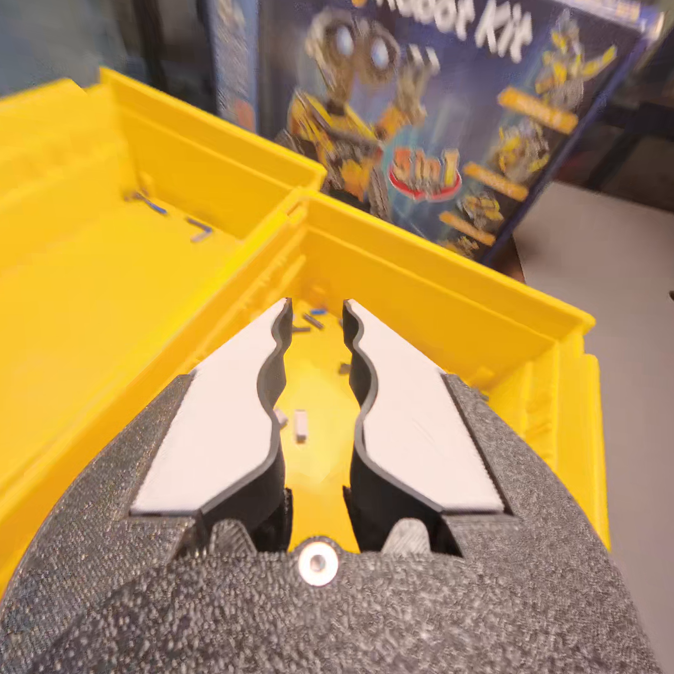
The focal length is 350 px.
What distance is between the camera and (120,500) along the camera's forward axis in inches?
2.45

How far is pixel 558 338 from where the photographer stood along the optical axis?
9.76 inches

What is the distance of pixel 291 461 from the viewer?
0.783 feet

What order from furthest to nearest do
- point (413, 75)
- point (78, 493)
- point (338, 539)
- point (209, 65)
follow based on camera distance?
point (209, 65)
point (413, 75)
point (338, 539)
point (78, 493)

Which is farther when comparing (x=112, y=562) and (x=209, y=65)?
(x=209, y=65)

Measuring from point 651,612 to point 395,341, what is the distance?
223mm

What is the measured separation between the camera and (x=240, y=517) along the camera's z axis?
0.221ft

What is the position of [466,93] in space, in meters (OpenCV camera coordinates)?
(0.086, -0.162, 0.236)

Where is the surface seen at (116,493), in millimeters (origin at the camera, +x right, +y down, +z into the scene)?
(-41, 29, 63)

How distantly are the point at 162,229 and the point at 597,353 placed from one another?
0.40m

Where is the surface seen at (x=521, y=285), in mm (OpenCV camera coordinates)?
(123, -34, 239)

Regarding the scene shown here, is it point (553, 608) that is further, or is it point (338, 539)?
point (338, 539)

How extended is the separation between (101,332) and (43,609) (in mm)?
260

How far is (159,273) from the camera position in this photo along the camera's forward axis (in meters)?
0.31

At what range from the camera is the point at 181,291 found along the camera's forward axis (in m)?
0.30

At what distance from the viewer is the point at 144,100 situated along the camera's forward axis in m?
0.29

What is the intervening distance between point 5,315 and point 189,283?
0.13 m

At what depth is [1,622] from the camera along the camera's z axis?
47 mm

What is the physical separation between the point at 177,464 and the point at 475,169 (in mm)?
278

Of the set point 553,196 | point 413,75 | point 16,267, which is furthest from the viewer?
point 553,196

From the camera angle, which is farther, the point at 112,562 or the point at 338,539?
the point at 338,539

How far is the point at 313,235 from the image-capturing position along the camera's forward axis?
0.889 ft

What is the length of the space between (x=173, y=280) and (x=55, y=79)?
7.396ft
